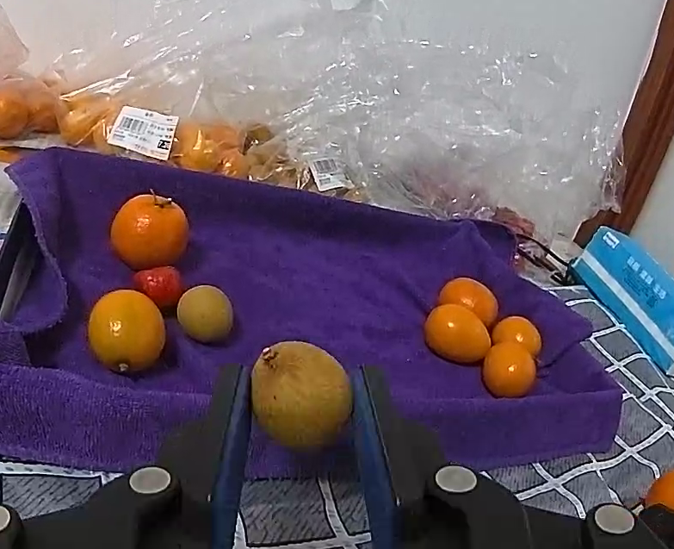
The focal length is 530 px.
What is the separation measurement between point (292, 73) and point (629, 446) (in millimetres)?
396

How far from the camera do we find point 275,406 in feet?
0.349

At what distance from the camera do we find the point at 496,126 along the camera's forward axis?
0.422m

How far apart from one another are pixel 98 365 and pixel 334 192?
0.275 m

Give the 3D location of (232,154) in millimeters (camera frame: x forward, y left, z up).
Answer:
(421, 85, 98)

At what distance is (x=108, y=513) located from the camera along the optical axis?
0.067 metres

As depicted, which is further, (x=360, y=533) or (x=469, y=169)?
(x=469, y=169)

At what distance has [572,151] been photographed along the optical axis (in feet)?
1.840

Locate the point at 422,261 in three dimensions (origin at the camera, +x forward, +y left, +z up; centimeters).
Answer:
(40.1, -6.5, 0.9)

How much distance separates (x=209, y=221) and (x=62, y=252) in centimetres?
11.2

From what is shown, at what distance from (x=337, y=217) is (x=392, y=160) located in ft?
0.311

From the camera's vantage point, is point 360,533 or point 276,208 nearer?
point 360,533

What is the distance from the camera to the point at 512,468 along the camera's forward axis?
0.246 m

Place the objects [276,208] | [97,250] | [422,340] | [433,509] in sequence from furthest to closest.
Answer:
[276,208] → [422,340] → [97,250] → [433,509]

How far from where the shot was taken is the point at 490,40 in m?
0.550

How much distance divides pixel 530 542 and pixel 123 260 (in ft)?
0.819

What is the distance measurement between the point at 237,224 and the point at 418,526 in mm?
294

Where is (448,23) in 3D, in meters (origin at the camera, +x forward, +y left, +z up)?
(0.525, -0.126, 0.271)

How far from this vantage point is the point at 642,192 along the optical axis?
678 mm

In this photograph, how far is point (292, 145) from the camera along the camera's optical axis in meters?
0.431

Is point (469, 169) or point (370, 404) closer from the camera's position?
point (370, 404)

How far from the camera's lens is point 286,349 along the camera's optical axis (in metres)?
0.114

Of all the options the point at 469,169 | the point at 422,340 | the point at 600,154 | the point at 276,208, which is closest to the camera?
the point at 422,340
